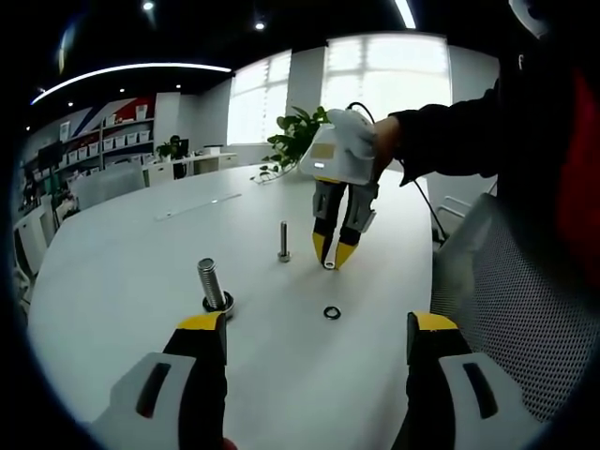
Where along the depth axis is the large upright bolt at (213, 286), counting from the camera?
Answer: around 6.7 in
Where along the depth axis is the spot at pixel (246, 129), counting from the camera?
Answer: around 147.0 in
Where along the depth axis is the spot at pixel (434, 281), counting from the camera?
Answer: around 11.2 in
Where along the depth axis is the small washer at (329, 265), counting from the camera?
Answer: around 11.8 in
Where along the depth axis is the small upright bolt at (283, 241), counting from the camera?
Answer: around 11.3 in
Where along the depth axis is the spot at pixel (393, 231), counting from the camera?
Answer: around 17.2 in
